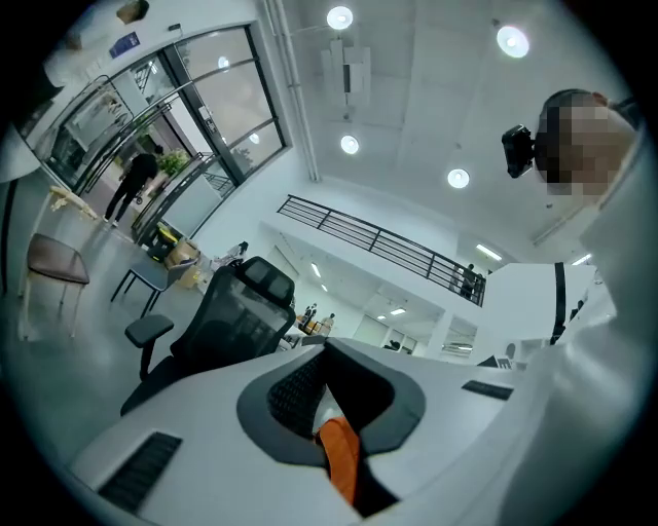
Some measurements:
the chair seen at (x=230, y=317) z distance from camera: 0.74 m
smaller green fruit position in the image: Not in frame
